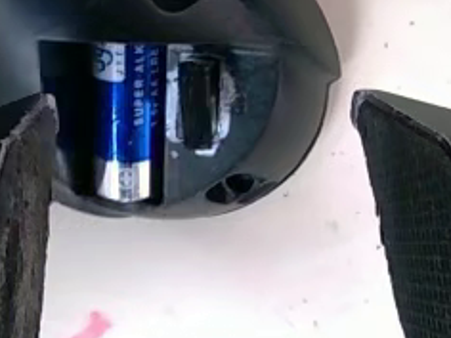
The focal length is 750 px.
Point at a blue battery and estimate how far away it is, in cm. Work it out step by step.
Pixel: (128, 71)
Endpoints: (96, 123), (159, 123)
Size in pixels = 159 − 96 = 63 px
Actual size ≈ 1.1 cm
Depth = focal length × actual size ÷ size in pixels = 750 × 1.1 ÷ 63 = 13.1 cm
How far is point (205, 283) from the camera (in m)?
0.166
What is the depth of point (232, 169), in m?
0.127
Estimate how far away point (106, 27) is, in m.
0.115
